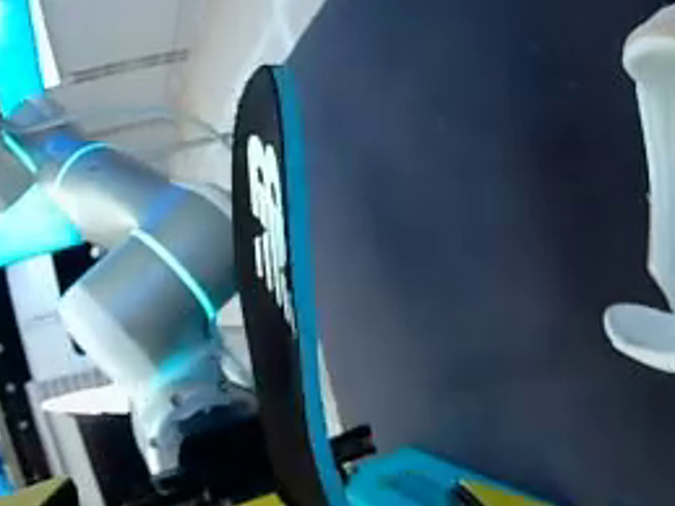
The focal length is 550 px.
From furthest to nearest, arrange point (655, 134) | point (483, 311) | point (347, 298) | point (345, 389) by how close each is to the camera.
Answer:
point (345, 389) → point (347, 298) → point (483, 311) → point (655, 134)

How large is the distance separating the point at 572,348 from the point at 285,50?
8.908 feet

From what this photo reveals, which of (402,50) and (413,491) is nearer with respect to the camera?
(402,50)

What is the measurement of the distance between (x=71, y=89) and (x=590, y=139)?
16.877 feet

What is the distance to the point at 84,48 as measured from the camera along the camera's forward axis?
406.9 centimetres

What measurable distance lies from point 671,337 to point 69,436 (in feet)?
25.192

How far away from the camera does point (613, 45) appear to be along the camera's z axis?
33.4 cm

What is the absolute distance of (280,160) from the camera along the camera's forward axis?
145 mm

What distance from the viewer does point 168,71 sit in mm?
4877

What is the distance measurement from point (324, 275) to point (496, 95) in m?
0.561

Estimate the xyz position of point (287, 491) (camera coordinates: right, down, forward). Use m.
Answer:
(-0.016, 0.086, 0.187)

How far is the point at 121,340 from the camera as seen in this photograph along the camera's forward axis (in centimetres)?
38.9

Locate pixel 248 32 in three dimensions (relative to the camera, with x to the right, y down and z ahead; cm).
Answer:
(-53.5, -141.3, 329.8)

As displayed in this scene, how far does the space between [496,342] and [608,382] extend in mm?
154

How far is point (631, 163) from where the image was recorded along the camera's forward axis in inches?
13.80

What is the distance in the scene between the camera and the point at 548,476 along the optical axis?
1.657 feet

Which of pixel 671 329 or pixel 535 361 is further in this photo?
pixel 535 361

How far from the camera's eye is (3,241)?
135.2cm

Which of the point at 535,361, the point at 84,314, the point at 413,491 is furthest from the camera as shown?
the point at 413,491

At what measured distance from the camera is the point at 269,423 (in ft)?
0.617

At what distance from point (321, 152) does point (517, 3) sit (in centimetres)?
48.4

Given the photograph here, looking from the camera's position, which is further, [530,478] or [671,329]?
[530,478]

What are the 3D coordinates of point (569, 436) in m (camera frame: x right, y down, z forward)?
(0.223, 0.168, 0.468)
